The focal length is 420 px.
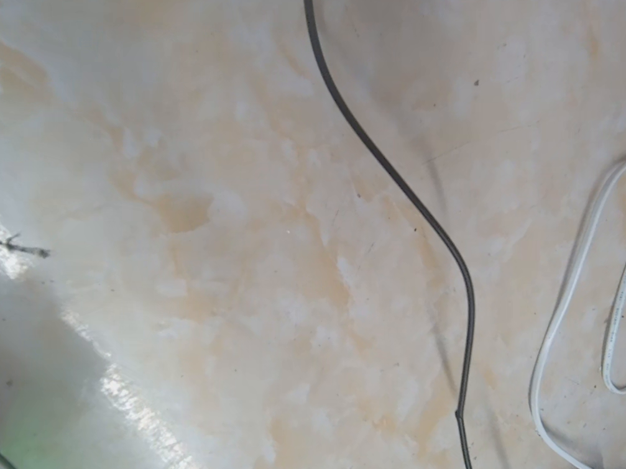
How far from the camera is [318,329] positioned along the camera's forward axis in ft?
0.644

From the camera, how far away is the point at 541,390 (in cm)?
26.7

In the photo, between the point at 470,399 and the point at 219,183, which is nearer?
the point at 219,183

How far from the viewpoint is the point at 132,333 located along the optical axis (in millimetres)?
167

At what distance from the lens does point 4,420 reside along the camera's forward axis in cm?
15.7

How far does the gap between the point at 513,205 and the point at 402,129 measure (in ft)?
0.264

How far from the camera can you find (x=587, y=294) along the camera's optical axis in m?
0.260

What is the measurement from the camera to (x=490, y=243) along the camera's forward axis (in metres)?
0.221

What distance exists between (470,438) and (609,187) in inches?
6.41

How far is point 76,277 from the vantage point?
0.155 meters

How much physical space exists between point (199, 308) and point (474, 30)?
0.541 feet

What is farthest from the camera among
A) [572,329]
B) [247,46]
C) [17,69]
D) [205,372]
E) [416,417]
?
[572,329]

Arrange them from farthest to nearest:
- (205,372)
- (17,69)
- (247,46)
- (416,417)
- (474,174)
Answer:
(416,417) → (474,174) → (205,372) → (247,46) → (17,69)

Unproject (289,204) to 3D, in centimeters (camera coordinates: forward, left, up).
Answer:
(17.7, 0.9, 1.1)

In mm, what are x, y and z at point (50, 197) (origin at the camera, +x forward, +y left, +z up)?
(147, 90, 11)

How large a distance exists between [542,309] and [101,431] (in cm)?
24.3

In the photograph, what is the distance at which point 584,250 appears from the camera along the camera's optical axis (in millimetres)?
238

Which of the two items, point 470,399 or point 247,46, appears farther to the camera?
point 470,399

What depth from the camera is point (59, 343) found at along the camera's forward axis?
15.8cm

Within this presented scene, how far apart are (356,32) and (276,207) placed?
0.238 ft

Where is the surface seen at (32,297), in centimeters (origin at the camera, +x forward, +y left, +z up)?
(15.2, 10.0, -2.2)

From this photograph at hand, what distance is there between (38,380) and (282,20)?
0.156 metres

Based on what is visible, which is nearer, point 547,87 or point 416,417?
point 547,87
